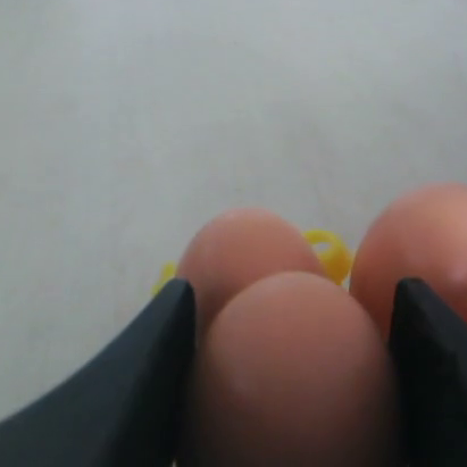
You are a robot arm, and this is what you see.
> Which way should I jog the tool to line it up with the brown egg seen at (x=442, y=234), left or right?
right
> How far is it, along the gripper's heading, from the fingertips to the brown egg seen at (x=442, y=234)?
roughly 26mm
